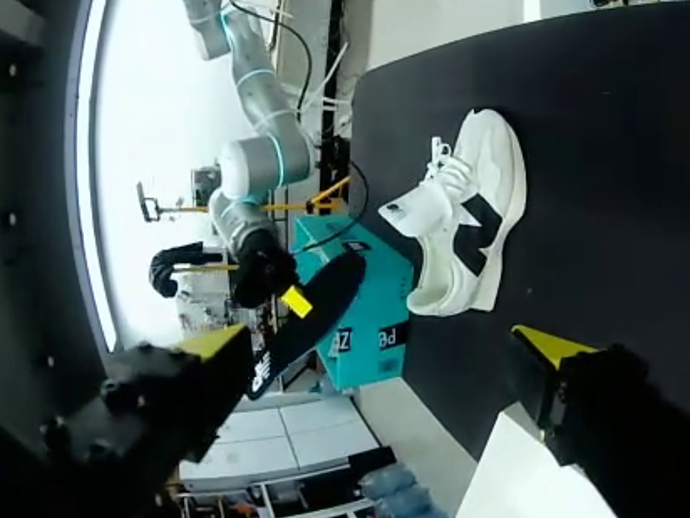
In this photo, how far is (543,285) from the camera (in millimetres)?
389

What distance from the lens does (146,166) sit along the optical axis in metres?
2.919

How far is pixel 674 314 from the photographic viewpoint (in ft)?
0.727

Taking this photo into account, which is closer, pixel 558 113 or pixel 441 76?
pixel 558 113

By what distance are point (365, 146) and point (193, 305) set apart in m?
3.345

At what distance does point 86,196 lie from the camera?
2558mm

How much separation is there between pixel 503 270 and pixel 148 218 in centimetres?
264.6

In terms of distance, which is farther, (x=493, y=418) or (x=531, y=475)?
(x=493, y=418)

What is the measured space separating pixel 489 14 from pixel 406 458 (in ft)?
10.216

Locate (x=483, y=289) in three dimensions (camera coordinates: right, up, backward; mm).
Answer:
(186, -45, -454)

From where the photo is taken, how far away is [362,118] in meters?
0.864

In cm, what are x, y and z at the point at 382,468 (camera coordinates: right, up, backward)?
(26.0, -176.6, -256.1)

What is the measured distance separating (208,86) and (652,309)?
3497mm

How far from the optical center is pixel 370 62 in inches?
98.95

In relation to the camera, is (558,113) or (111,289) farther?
(111,289)

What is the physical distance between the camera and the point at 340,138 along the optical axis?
8.595 ft

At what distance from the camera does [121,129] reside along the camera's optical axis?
271.1 centimetres
